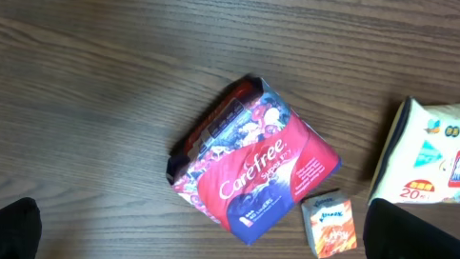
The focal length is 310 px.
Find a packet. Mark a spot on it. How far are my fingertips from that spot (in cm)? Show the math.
Where the fingertips would meet: pixel (193, 216), depth ≈ 9.5 cm
Packet: pixel (253, 158), depth ≈ 27.0 cm
Ahead = object depth - fingertip depth = 27.0 - 9.5 = 17.5 cm
Right of the fingertips ≈ 5.1 cm
Down from the fingertips ≈ 1.2 cm
Total distance = sqrt(ahead^2 + right^2 + down^2) = sqrt(17.5^2 + 5.1^2 + 1.2^2) = 18.3 cm
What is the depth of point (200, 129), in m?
0.295
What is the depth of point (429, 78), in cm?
33.9
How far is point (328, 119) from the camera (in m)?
0.341
